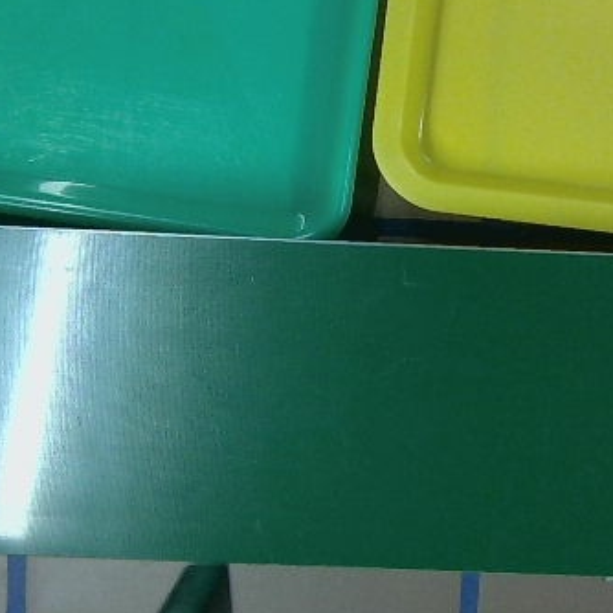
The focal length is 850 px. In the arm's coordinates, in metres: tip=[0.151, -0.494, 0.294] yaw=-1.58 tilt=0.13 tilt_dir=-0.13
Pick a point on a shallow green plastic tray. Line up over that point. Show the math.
Shallow green plastic tray: pixel (118, 26)
Going straight down, the gripper lands at: (443, 403)
Gap right in the image ≈ -0.163 m
Gap up in the image ≈ 0.192 m
Image right, in the arm's axes = (cos(yaw), sin(yaw)) = (cos(-1.58), sin(-1.58)) = (-0.009, -1.000)
Image up, in the arm's axes = (-sin(yaw), cos(yaw)) = (1.000, -0.009)
Move = gap right * image right + gap up * image up = -0.163 * (-0.009, -1.000) + 0.192 * (1.000, -0.009) = (0.193, 0.161) m
New position = tip + move = (0.151, -0.494) + (0.193, 0.161) = (0.344, -0.333) m
Length of the move = sqrt(0.193^2 + 0.161^2) = 0.251 m
Lined up already (within 0.02 m)? 0.251 >= 0.02, so no
